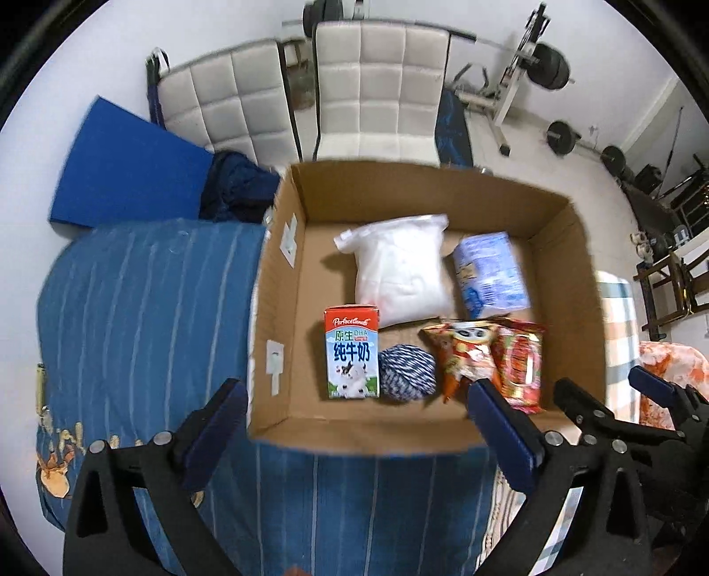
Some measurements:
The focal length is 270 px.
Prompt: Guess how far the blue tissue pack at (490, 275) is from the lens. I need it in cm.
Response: Around 29 cm.

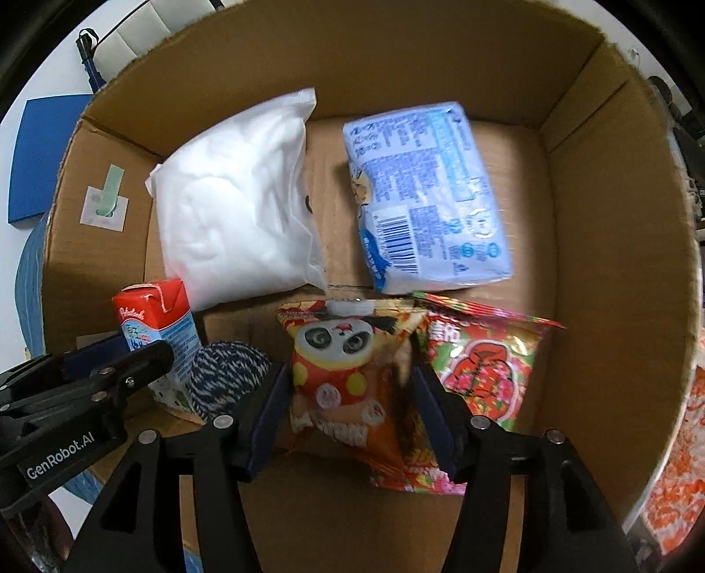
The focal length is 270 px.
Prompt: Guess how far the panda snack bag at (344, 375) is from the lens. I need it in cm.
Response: Around 13 cm.

